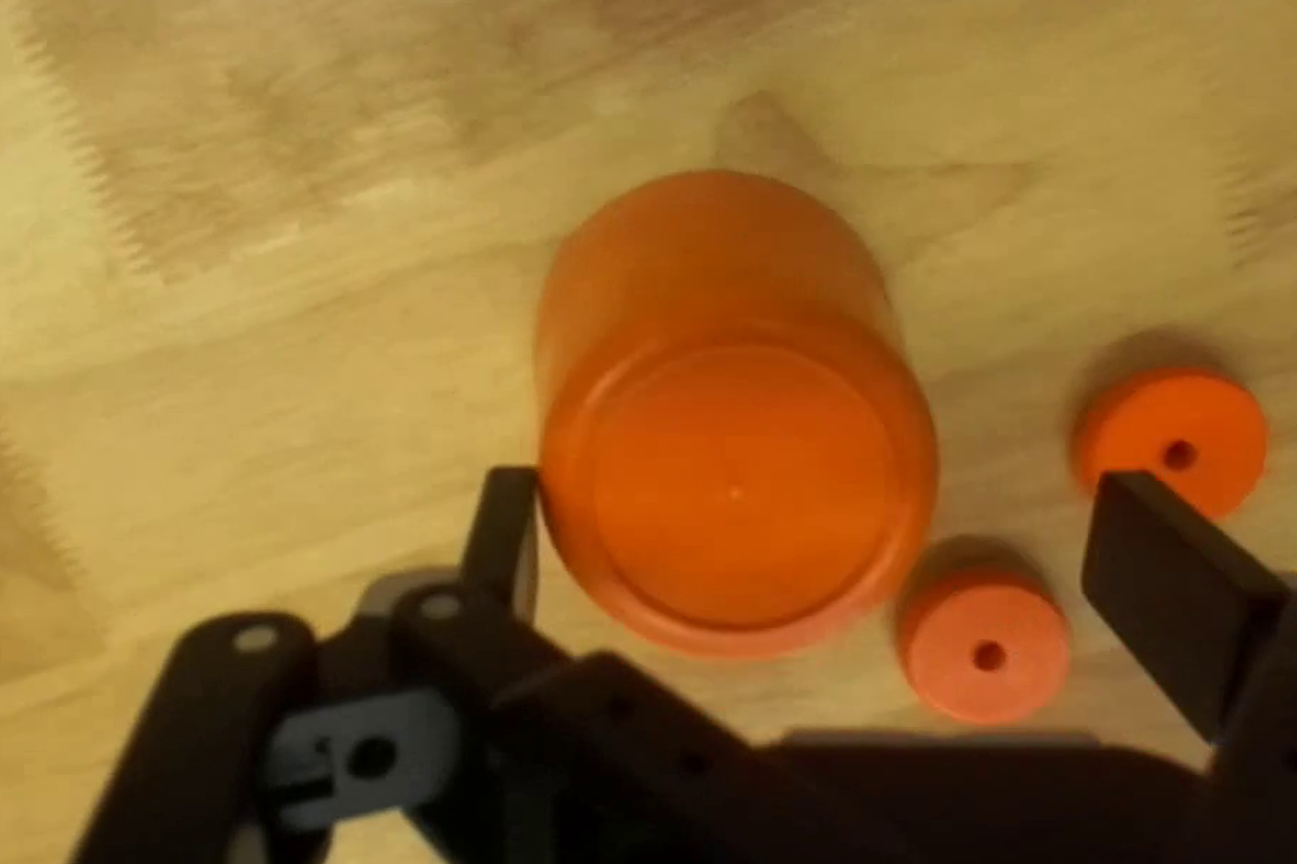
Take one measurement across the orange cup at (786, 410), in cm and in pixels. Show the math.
Actual size ≈ 5.7 cm
Endpoints: (544, 422), (925, 404)
Size in pixels = √((925 − 544)² + (422 − 404)²) = 381 px
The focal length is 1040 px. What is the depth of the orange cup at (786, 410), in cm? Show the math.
Distance from the camera = focal length × actual size ÷ size in pixels = 1040 × 5.7 ÷ 381 = 15.6 cm
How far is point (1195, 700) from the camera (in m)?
0.132
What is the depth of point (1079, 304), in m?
0.218
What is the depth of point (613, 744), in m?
0.086
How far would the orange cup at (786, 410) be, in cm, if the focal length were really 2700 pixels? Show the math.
Distance from the camera = focal length × actual size ÷ size in pixels = 2700 × 5.7 ÷ 381 = 40.4 cm
